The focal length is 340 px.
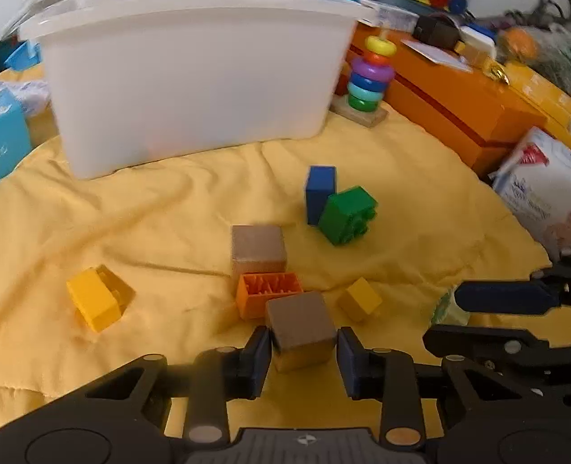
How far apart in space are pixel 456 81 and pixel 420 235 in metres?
0.211

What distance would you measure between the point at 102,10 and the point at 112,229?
142 mm

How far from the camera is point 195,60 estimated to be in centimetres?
20.8

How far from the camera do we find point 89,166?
230 mm

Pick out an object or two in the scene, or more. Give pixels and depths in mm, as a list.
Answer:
- white bin (196, 80): 222 mm
- yellow cloth (79, 229): 190 mm
- orange brick (269, 294): 163 mm
- small yellow brick (360, 299): 177 mm
- blue block (320, 199): 223 mm
- larger yellow brick (99, 298): 156 mm

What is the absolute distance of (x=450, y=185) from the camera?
0.292 metres

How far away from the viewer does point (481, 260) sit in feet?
0.747

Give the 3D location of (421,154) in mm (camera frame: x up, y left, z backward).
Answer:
(85, -142, -326)

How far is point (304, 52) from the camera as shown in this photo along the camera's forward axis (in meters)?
0.240

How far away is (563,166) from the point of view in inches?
9.03

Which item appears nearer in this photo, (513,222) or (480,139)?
(513,222)

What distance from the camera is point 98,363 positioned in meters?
0.141

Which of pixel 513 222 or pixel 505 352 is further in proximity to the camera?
pixel 513 222

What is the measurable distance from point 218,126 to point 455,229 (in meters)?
0.212

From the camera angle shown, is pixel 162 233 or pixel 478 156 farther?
pixel 478 156

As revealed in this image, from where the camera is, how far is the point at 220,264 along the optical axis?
199mm

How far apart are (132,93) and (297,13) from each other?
0.131 m

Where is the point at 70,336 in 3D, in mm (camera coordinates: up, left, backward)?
(-53, 117, -147)
